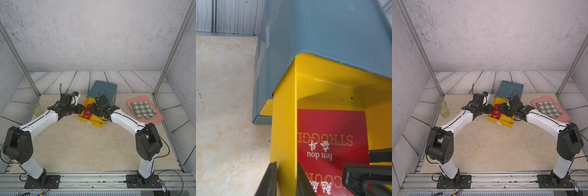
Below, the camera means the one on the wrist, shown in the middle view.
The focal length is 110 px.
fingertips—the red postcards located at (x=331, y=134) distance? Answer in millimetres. 73 mm from the fingertips.
